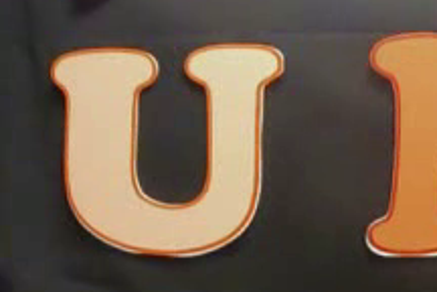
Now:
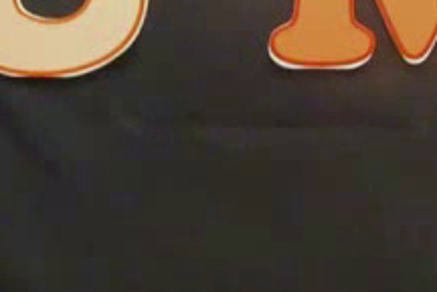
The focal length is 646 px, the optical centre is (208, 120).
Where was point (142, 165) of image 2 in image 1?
out of view
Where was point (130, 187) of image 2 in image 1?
out of view
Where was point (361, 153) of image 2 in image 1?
out of view
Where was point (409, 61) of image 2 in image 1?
out of view
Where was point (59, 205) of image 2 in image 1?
out of view
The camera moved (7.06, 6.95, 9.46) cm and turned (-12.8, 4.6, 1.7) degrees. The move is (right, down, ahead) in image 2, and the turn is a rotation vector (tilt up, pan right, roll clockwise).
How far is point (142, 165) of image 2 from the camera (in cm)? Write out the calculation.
In image 1: out of view, so can't triangulate
Depth by eye: about 76.4 cm
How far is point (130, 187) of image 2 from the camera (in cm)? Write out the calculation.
In image 1: out of view, so can't triangulate
Depth by eye: about 77.0 cm
